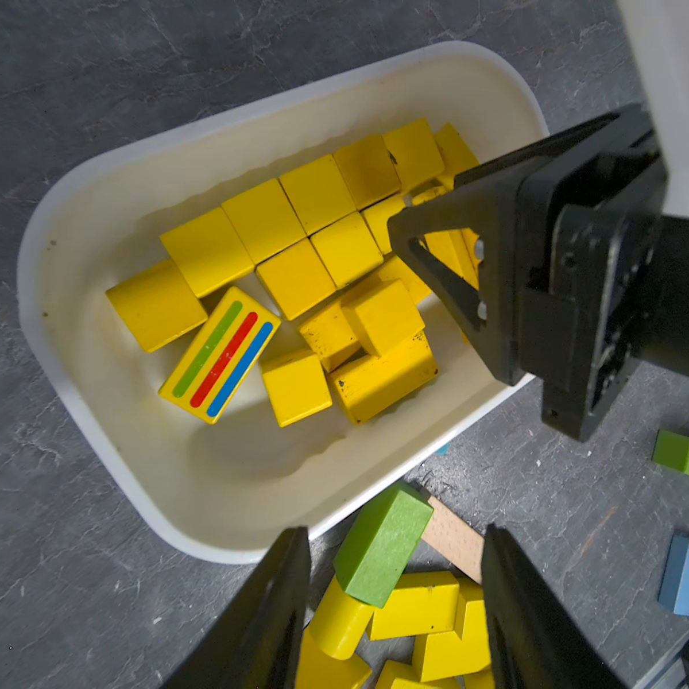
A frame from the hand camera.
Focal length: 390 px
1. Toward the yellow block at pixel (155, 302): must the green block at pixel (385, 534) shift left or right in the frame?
left
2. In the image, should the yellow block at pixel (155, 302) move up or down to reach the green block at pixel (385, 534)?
down
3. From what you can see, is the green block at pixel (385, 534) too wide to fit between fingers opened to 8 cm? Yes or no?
no
